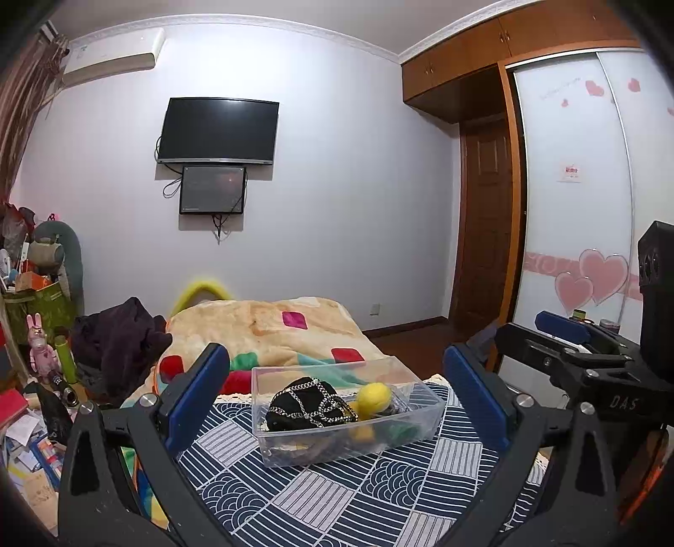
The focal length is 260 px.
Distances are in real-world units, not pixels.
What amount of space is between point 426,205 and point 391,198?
15.08 inches

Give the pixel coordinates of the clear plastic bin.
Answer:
(415, 427)

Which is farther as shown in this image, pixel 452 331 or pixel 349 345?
pixel 452 331

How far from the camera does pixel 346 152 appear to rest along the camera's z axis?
1706 millimetres

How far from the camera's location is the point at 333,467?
0.266m

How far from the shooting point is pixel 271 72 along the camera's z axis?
134.2 cm

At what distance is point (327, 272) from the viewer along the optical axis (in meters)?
1.819

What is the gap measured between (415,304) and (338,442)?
2.127 metres

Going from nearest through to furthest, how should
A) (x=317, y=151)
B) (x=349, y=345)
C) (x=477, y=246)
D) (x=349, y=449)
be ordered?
1. (x=349, y=449)
2. (x=349, y=345)
3. (x=317, y=151)
4. (x=477, y=246)

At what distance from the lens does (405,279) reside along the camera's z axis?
7.060ft

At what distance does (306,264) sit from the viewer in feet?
5.703

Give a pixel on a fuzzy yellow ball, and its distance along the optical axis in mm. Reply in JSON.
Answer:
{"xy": [374, 396], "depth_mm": 312}

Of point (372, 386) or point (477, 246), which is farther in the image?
point (477, 246)

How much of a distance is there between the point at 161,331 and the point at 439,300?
7.647ft

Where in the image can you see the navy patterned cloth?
(337, 497)

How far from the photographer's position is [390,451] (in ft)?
0.980

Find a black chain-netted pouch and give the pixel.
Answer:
(310, 404)

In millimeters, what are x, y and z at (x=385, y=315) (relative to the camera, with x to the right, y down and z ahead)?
(402, 366, 2138)

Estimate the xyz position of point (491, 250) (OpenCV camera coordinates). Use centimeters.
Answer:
(128.8, -17.9, 190.2)

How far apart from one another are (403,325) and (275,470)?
211.4cm

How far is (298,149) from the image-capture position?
61.33 inches
